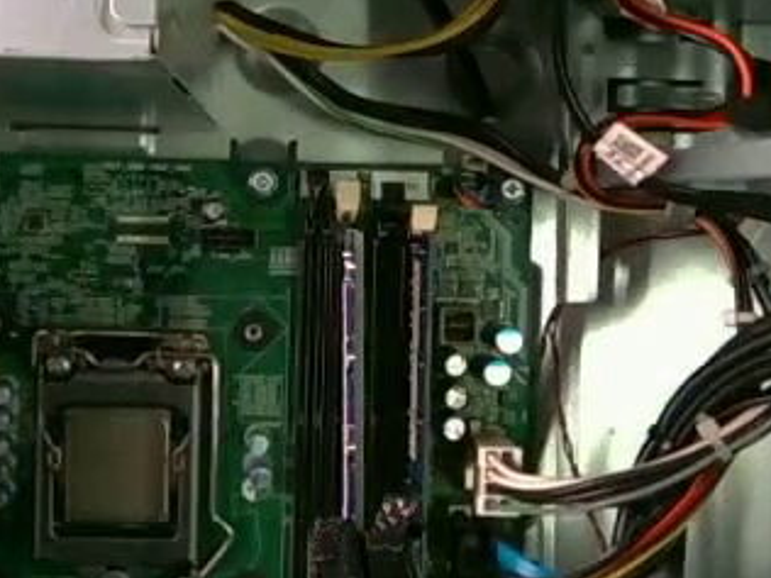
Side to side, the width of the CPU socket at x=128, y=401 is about 49 millimetres.
